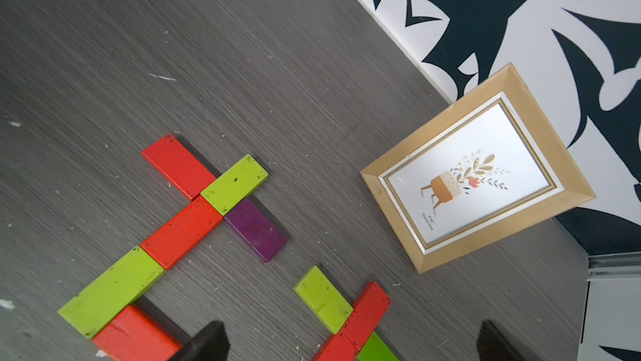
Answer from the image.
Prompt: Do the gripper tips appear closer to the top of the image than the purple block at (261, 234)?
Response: No.

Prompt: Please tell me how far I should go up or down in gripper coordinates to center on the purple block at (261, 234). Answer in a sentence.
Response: The up/down offset of the purple block at (261, 234) from the tool axis, in the end effector's frame, is 6.9 cm down.

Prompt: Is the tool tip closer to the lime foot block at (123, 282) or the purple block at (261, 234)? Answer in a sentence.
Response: Closest is the purple block.

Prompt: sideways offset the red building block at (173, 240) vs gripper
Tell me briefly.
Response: About 16.2 cm to the left, I think.

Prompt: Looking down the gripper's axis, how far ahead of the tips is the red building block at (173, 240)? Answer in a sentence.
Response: That'd be 11.9 cm.

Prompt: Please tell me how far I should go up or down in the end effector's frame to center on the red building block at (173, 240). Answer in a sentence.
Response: Move 5.5 cm down.

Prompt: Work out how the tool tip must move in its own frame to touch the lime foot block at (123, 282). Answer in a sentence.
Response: Move the gripper 18.6 cm to the left, 7.0 cm down and 8.8 cm forward.

